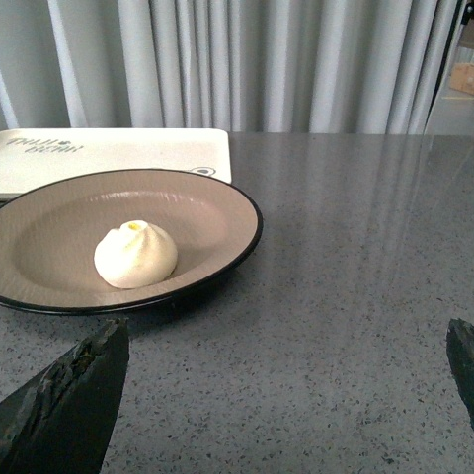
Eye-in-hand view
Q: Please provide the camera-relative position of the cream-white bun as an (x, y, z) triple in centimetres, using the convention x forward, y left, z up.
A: (25.8, 7.3, -0.9)
